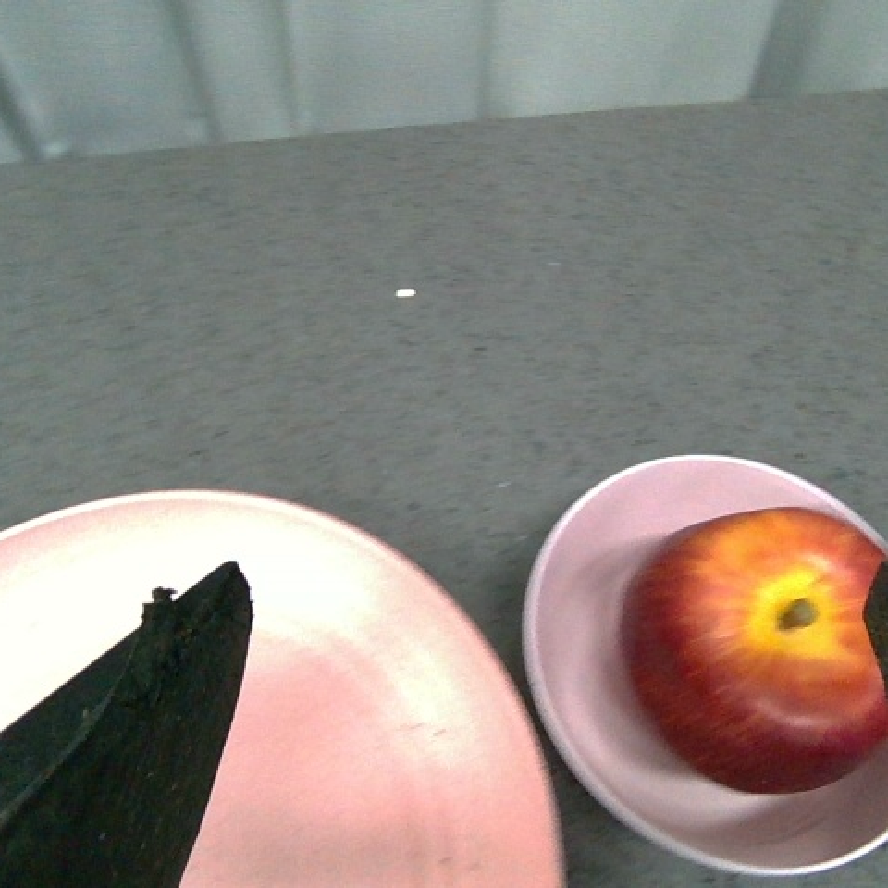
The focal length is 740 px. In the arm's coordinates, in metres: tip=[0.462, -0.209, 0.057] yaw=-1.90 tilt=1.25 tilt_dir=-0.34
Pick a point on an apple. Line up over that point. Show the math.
Apple: pixel (752, 665)
Spot straight below the gripper: (493, 840)
Offset right in the image: about 0.059 m
Offset up in the image: about 0.026 m
Image right, in the arm's axes = (cos(yaw), sin(yaw)) = (cos(-1.90), sin(-1.90)) = (-0.323, -0.946)
Image up, in the arm's axes = (-sin(yaw), cos(yaw)) = (0.946, -0.323)
Move = offset right * image right + offset up * image up = 0.059 * (-0.323, -0.946) + 0.026 * (0.946, -0.323) = (0.006, -0.064) m
Goal = tip + move = (0.462, -0.209) + (0.006, -0.064) = (0.468, -0.273) m
Distance to move = sqrt(0.006^2 + (-0.064)^2) = 0.064 m
Lined up before moving (within 0.02 m)? 0.064 >= 0.02, so no
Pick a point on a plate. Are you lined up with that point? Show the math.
Plate: pixel (382, 763)
Spot straight below the gripper: (493, 840)
Offset right in the image: about -0.033 m
Offset up in the image: about 0.022 m
Image right, in the arm's axes = (cos(yaw), sin(yaw)) = (cos(-1.90), sin(-1.90)) = (-0.323, -0.946)
Image up, in the arm's axes = (-sin(yaw), cos(yaw)) = (0.946, -0.323)
Move = offset right * image right + offset up * image up = -0.033 * (-0.323, -0.946) + 0.022 * (0.946, -0.323) = (0.031, 0.024) m
Goal = tip + move = (0.462, -0.209) + (0.031, 0.024) = (0.493, -0.185) m
Distance to move = sqrt(0.031^2 + 0.024^2) = 0.039 m
Lined up (within 0.02 m)? 0.039 >= 0.02, so no
